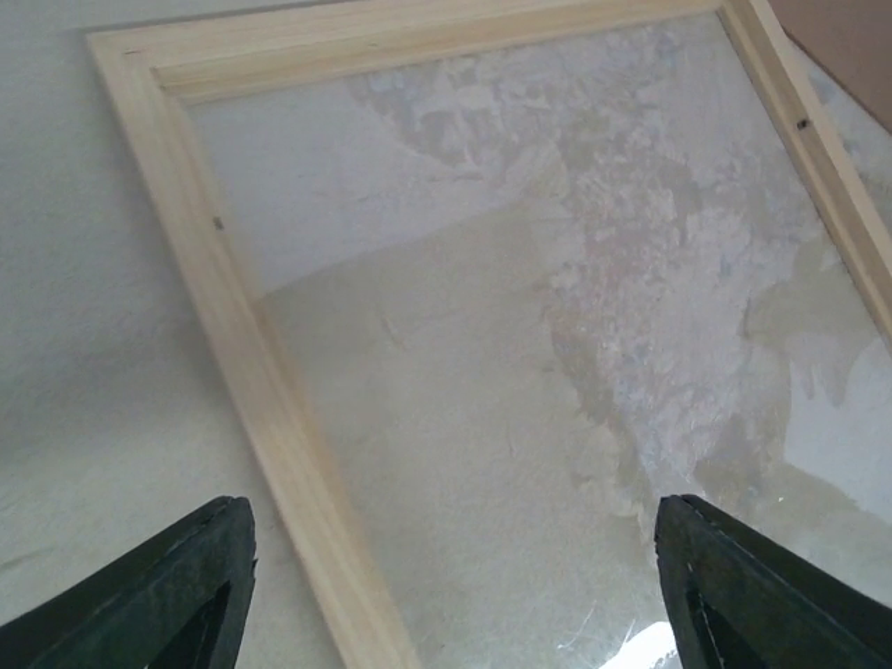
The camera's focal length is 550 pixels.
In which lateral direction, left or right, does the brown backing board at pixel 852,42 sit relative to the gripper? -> Right.
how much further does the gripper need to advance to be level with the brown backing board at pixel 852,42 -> 328 mm.
